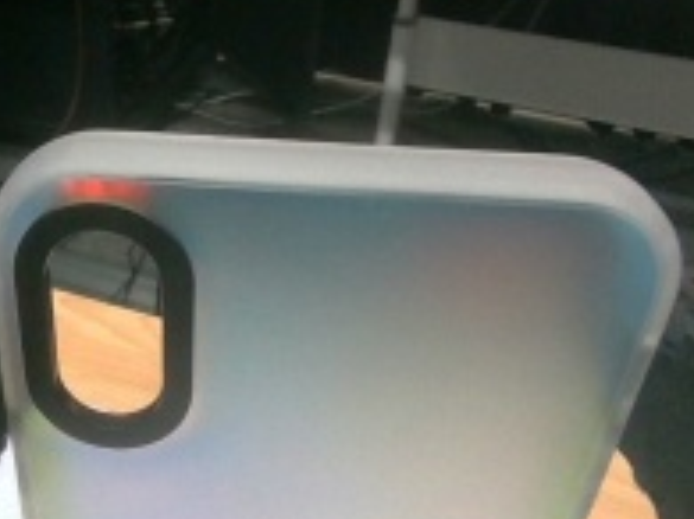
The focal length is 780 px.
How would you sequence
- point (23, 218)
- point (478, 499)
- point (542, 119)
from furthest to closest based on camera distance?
point (542, 119)
point (478, 499)
point (23, 218)

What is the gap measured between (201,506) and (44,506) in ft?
0.06

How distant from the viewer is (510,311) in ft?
0.26

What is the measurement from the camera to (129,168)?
6.7 centimetres

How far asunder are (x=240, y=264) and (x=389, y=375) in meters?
0.02

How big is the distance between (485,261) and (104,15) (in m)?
1.48

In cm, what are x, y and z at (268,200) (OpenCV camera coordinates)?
(-0.7, -0.5, 7.0)

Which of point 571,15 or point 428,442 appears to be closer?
point 428,442

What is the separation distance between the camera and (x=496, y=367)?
0.08 meters

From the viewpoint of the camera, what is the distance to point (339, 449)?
0.08 m

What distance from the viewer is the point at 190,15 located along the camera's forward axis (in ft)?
6.27

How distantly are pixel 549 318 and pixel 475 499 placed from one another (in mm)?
24

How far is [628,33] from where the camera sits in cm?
174.2

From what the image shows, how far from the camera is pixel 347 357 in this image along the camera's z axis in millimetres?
78

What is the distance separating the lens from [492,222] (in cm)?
7.3

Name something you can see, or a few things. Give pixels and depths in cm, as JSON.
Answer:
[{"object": "frosted translucent phone case", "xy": [364, 456], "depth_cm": 8.4}]

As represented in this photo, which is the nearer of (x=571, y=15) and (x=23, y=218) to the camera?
(x=23, y=218)

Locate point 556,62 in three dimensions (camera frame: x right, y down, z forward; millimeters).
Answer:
(400, -384, 1582)
